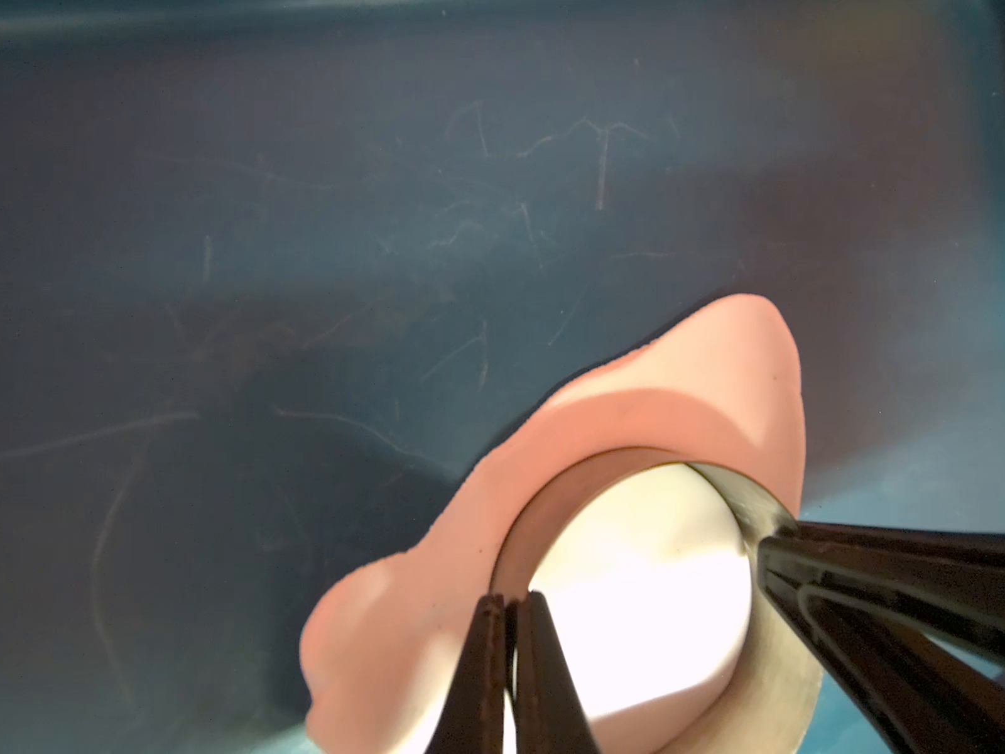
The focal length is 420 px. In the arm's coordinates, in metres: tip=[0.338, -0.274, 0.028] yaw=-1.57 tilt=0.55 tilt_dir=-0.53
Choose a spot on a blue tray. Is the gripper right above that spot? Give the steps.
Blue tray: pixel (274, 255)
Where the gripper would land: (501, 594)
Gap right in the image ≈ -0.050 m
Gap up in the image ≈ 0.074 m
Image right, in the arm's axes = (cos(yaw), sin(yaw)) = (cos(-1.57), sin(-1.57)) = (0.001, -1.000)
Image up, in the arm's axes = (-sin(yaw), cos(yaw)) = (1.000, 0.001)
Move = gap right * image right + gap up * image up = -0.050 * (0.001, -1.000) + 0.074 * (1.000, 0.001) = (0.074, 0.050) m
Goal = tip + move = (0.338, -0.274) + (0.074, 0.050) = (0.412, -0.224) m
Length of the move = sqrt(0.074^2 + 0.050^2) = 0.089 m
Lined up (within 0.02 m)? 0.089 >= 0.02, so no
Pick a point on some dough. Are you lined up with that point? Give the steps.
Dough: pixel (701, 396)
Where the gripper would land: (501, 594)
Gap right in the image ≈ 0.060 m
Gap up in the image ≈ 0.044 m
Image right, in the arm's axes = (cos(yaw), sin(yaw)) = (cos(-1.57), sin(-1.57)) = (0.001, -1.000)
Image up, in the arm's axes = (-sin(yaw), cos(yaw)) = (1.000, 0.001)
Move = gap right * image right + gap up * image up = 0.060 * (0.001, -1.000) + 0.044 * (1.000, 0.001) = (0.044, -0.060) m
Goal = tip + move = (0.338, -0.274) + (0.044, -0.060) = (0.382, -0.334) m
Length of the move = sqrt(0.044^2 + (-0.060)^2) = 0.074 m
Lined up (within 0.02 m)? 0.074 >= 0.02, so no
